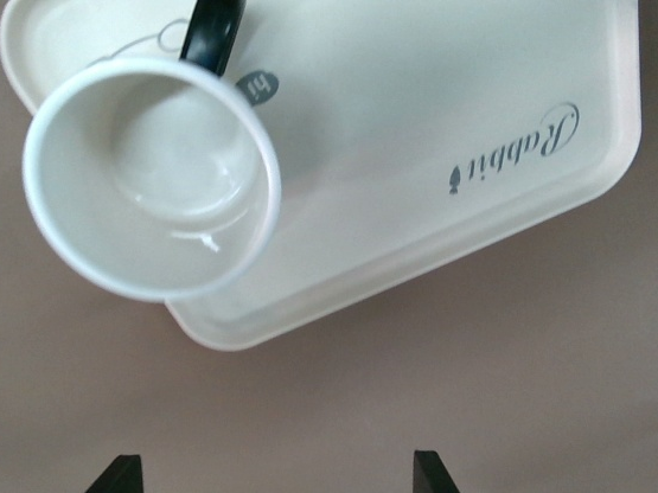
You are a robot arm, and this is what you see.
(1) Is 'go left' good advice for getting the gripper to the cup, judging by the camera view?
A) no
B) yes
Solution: B) yes
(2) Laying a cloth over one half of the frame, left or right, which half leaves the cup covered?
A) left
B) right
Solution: A) left
